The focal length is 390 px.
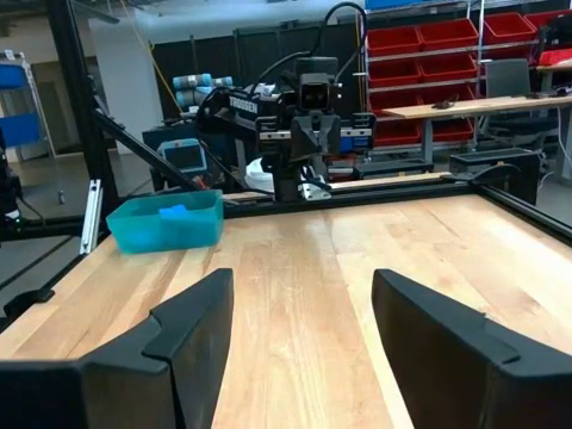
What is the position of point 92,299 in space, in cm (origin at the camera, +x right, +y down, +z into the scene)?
(-26.0, 11.4, 50.3)

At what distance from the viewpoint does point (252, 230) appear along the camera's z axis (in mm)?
690

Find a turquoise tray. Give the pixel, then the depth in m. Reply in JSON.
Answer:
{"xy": [165, 230], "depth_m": 0.627}

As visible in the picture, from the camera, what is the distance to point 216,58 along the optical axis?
442.0 cm

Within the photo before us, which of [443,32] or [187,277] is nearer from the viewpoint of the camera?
[187,277]

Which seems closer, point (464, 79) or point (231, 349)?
point (231, 349)

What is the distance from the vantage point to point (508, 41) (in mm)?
4046

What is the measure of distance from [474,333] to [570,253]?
0.549 meters

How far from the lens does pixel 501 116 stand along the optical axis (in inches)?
152.18

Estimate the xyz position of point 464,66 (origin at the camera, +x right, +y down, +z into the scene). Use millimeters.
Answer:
(1887, -1575, 4149)

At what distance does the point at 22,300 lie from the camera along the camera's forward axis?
50.8cm

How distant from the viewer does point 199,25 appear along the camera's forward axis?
4.399 meters

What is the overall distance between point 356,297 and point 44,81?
4902 millimetres

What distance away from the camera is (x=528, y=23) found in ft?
13.222

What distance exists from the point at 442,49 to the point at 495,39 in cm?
55.7

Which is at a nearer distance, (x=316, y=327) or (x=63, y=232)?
(x=316, y=327)

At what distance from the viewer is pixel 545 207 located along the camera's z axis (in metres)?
2.991

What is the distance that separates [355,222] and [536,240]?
26.5 centimetres
